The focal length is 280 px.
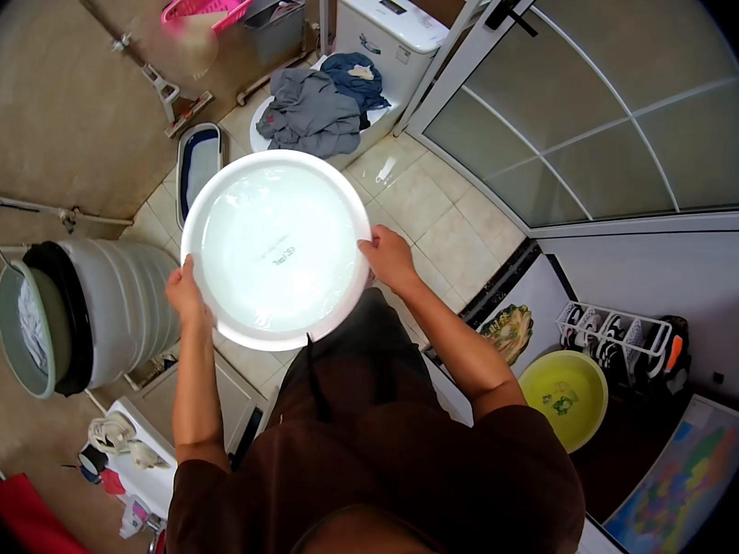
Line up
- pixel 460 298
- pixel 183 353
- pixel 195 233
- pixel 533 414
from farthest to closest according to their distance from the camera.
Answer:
1. pixel 460 298
2. pixel 195 233
3. pixel 183 353
4. pixel 533 414

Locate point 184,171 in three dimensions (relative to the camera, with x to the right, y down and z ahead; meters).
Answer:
(-0.907, -0.513, 1.109)

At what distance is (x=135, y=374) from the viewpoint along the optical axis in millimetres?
1001

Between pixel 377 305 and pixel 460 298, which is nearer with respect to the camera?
pixel 377 305

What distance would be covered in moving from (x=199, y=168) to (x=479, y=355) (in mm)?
1372

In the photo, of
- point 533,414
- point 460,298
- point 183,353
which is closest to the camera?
point 533,414

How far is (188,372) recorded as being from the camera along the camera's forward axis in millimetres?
355

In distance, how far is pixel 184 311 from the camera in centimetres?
38.4

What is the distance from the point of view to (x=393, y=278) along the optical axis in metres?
0.402

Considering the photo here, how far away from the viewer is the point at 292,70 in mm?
686

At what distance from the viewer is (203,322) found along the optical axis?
0.396 metres

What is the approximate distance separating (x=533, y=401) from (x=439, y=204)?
1.452 meters

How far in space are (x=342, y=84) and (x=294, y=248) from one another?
61.3 centimetres

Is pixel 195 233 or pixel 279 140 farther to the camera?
pixel 279 140

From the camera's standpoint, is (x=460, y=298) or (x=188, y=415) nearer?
(x=188, y=415)

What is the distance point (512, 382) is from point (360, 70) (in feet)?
3.051

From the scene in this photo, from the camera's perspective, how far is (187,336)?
37.6cm

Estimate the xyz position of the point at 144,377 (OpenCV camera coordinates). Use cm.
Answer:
(-110.7, 52.7, 101.9)

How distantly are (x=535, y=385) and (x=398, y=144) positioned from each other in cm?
169.7

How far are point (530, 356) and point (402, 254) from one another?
159.8 cm

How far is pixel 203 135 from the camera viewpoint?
1070mm

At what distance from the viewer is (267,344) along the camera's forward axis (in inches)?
17.97

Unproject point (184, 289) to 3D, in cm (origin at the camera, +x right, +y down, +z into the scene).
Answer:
(-30.1, 2.4, 39.2)
